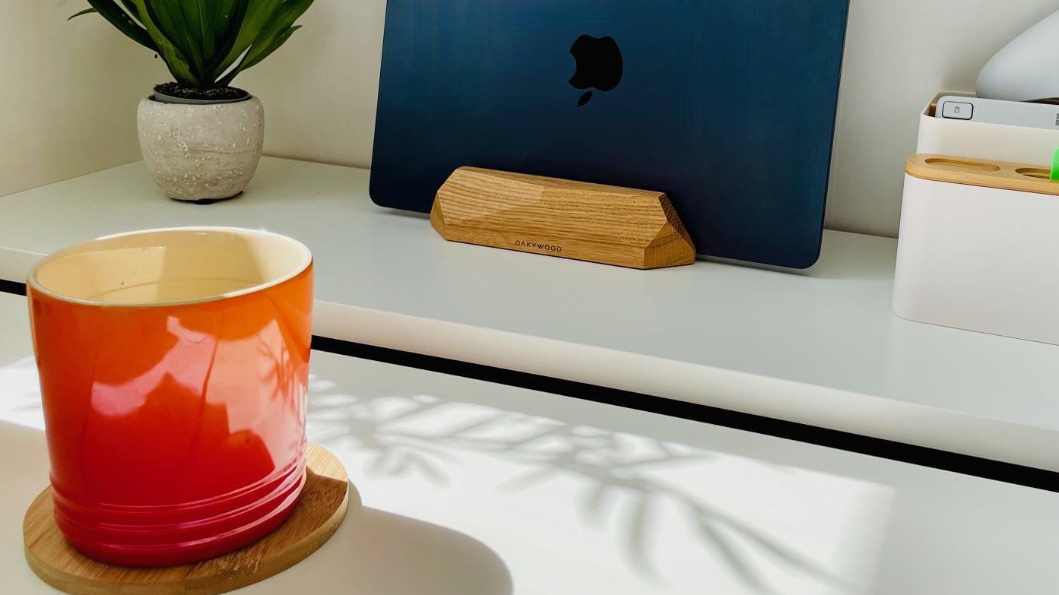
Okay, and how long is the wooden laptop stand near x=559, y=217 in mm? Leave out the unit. 159
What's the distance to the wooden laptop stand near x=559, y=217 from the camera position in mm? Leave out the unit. 834
